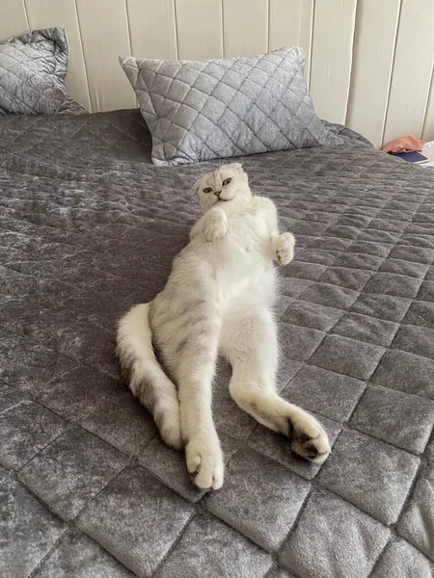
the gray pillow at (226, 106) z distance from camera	230.2 centimetres.
